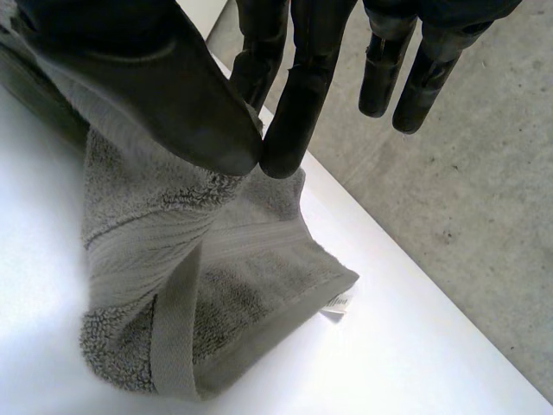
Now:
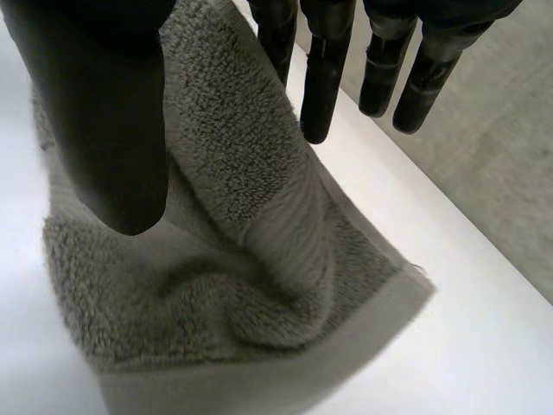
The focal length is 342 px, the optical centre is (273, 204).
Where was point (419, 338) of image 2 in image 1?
[308, 331]
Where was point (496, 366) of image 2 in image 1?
[381, 349]
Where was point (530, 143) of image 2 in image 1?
[420, 151]
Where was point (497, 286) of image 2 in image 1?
[394, 280]
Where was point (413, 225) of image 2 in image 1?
[319, 229]
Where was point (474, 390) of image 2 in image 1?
[356, 372]
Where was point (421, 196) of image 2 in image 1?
[331, 202]
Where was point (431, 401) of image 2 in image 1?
[312, 385]
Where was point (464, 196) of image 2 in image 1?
[371, 201]
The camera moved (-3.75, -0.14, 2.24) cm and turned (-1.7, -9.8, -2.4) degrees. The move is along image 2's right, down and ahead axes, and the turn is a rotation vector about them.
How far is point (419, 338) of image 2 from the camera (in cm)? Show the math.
Match in image 1: (308, 331)
Lens distortion: small
Corrected for the turn = (308, 331) rotated by (1.7, 9.8, 2.4) degrees = (363, 326)
Disparity in x = 363 − 419 = -56 px
Pixels from centre = 363 − 273 = 90 px
Depth = (focal length × move right − pixels from centre × move ahead) / disparity = (342 × (-3.75) − 90 × 2.24) / (-56) = (-1282.5 − 201.6) / (-56) = -1484.1 / (-56) = 26.5 cm
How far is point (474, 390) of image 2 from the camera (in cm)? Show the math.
Match in image 1: (356, 372)
Lens distortion: small
Corrected for the turn = (356, 372) rotated by (1.7, 9.8, 2.4) degrees = (412, 373)
Disparity in x = 412 − 474 = -62 px
Pixels from centre = 412 − 273 = 139 px
Depth = (focal length × move right − pixels from centre × move ahead) / disparity = (342 × (-3.75) − 139 × 2.24) / (-62) = (-1282.5 − 311.36) / (-62) = -1593.86 / (-62) = 25.7 cm
